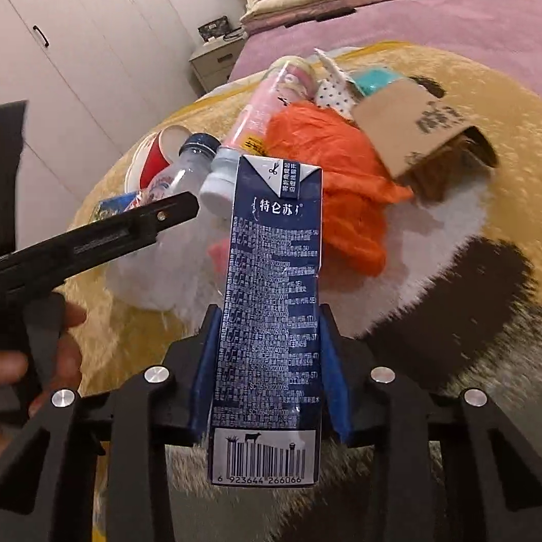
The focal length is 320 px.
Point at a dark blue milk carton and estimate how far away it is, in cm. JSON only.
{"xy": [264, 435], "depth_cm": 9.3}
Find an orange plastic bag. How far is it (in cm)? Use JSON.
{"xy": [307, 133], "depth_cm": 17.9}
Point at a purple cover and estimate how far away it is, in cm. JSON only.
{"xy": [484, 24], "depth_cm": 69.6}
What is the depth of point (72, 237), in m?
0.126
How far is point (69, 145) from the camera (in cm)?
104.6
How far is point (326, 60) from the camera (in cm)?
23.6
